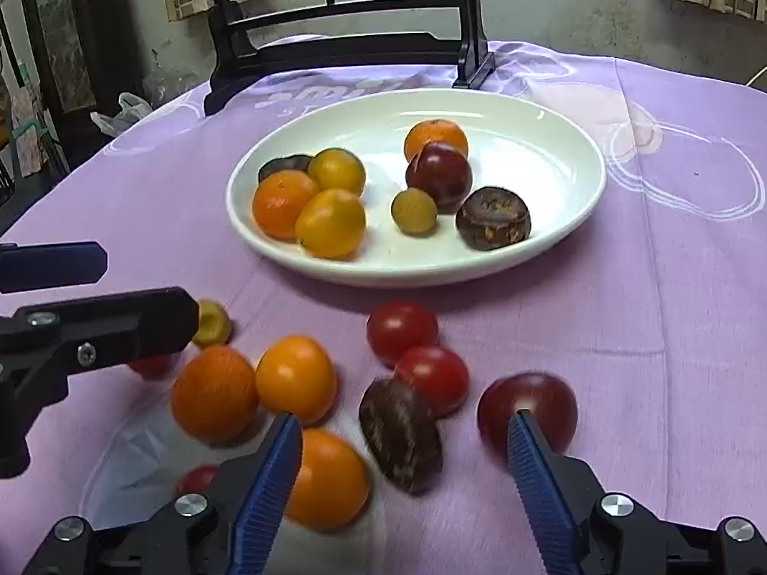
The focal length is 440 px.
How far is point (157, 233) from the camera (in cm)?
31.2
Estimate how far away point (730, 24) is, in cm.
65.3
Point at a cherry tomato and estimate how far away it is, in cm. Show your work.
Position in the image: (397, 325)
Opposite edges: (370, 344), (431, 312)
Apparent size = √((431 - 370)² + (344 - 312)²) = 69 px
Actual size ≈ 3.1 cm
Depth = focal length × actual size / apparent size = 440 × 3.1 / 69 = 19.8 cm
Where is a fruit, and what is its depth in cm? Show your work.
Position in the image: (294, 370)
Opposite edges: (260, 360), (335, 394)
Apparent size = √((335 - 260)² + (394 - 360)²) = 82 px
Actual size ≈ 3.5 cm
Depth = focal length × actual size / apparent size = 440 × 3.5 / 82 = 18.8 cm
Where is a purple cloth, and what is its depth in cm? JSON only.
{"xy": [735, 325], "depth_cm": 19.1}
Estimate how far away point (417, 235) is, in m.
0.262
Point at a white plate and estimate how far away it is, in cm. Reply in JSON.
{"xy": [525, 147], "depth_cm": 32.1}
